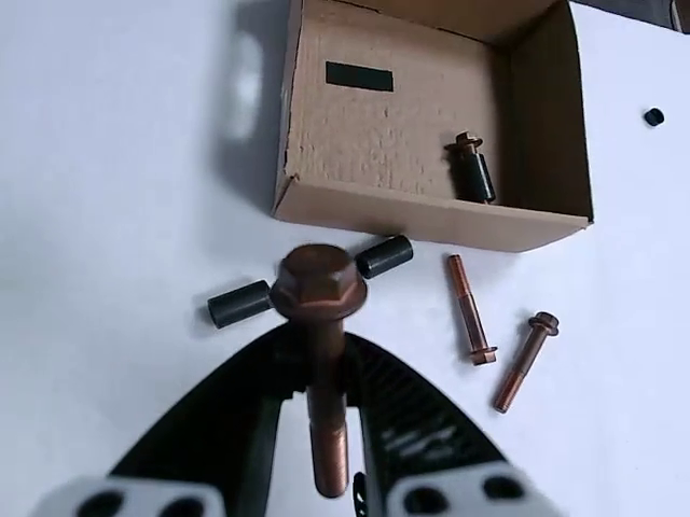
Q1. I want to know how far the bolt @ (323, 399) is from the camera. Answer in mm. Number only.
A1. 124

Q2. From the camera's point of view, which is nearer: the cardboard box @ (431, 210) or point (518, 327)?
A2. cardboard box @ (431, 210)

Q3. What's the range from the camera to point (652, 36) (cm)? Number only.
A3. 46.6

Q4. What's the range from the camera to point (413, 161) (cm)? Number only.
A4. 34.3

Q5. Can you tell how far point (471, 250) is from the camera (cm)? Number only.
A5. 33.9

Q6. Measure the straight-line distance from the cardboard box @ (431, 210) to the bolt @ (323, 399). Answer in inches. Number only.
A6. 6.7

